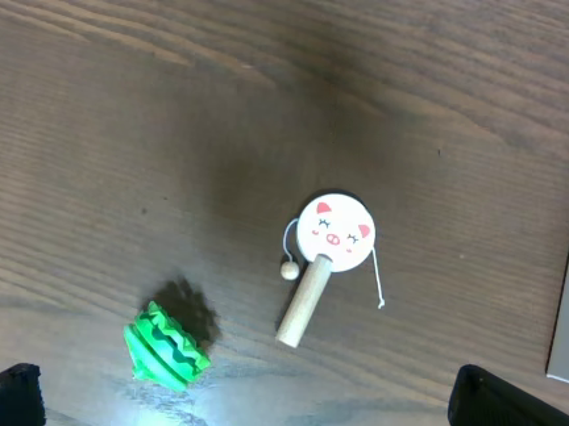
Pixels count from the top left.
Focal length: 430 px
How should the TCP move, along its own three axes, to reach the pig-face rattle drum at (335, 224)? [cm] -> 6.1 centimeters right, 4.1 centimeters down, 18.0 centimeters forward.
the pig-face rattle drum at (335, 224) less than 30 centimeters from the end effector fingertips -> Yep.
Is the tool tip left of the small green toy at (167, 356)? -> Nope.
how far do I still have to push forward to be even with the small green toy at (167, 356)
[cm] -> About 10.7 centimeters.
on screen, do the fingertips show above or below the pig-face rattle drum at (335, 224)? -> Below.
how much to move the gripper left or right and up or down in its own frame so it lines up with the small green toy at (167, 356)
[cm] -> 3.8 centimeters left, 8.6 centimeters down.
